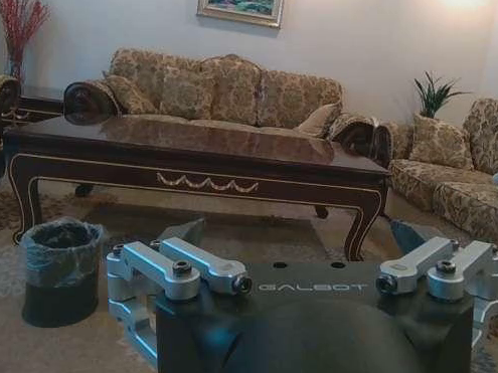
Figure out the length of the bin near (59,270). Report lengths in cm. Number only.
34.7
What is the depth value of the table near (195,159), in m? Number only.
1.744
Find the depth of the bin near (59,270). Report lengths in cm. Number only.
120.6
